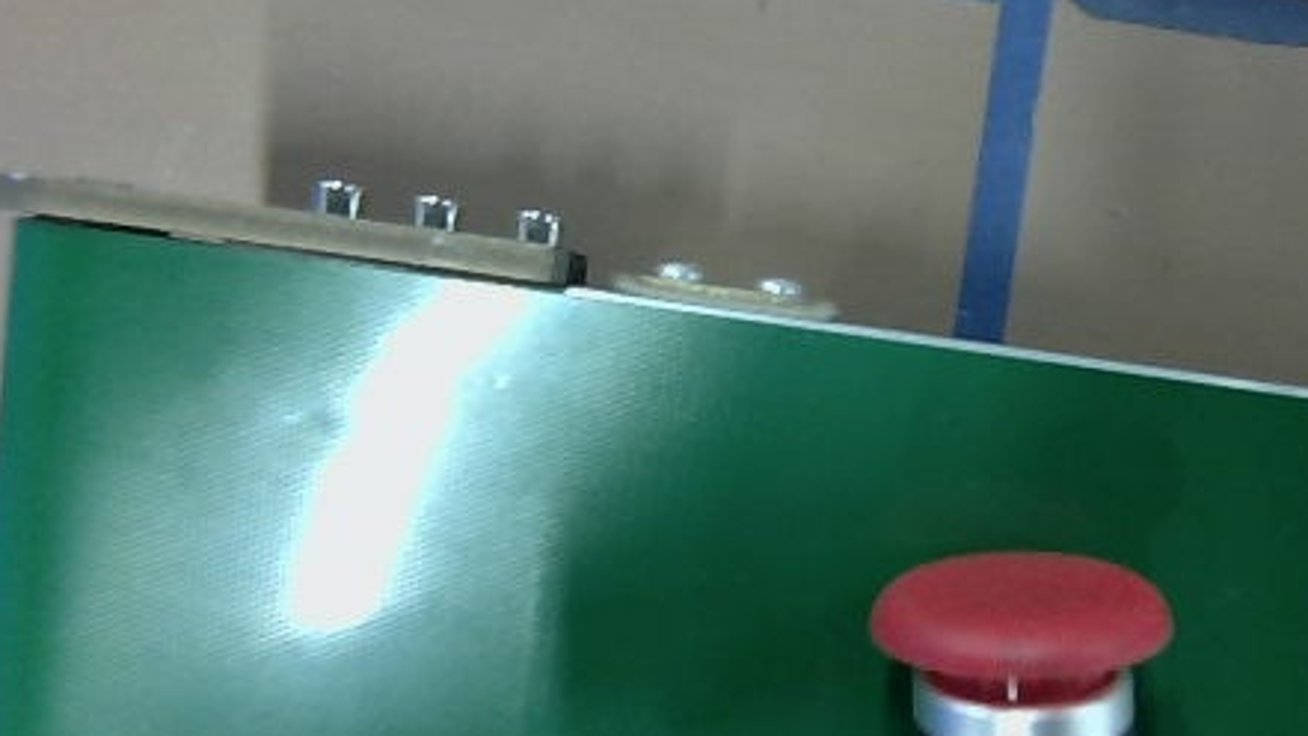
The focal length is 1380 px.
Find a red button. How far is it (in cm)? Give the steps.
Pixel: (992, 618)
Endpoints: (873, 613), (1169, 621)
Span in the image = √((1169 − 873)² + (621 − 613)²) = 296 px
True span ≈ 4.3 cm
Depth = focal length × true span ÷ span in the image = 1380 × 4.3 ÷ 296 = 20.0 cm
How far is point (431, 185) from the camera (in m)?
0.262
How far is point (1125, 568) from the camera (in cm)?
20.5
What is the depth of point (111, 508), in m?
0.196
